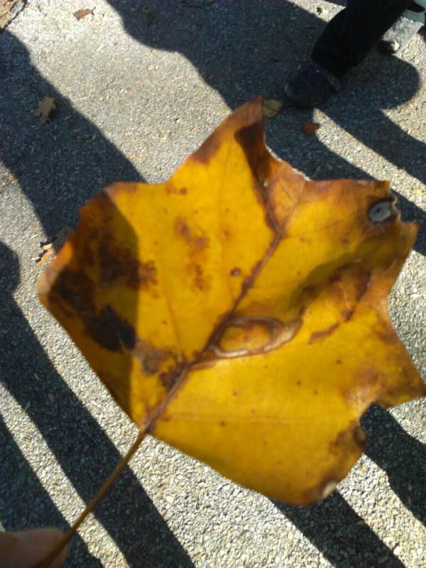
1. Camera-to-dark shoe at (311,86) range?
~3.15 m.
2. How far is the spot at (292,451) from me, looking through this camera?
~1.61 m.
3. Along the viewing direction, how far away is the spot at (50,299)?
~1.63 m.
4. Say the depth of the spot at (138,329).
~1.65 m.
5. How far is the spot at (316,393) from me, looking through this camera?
~1.63 m.
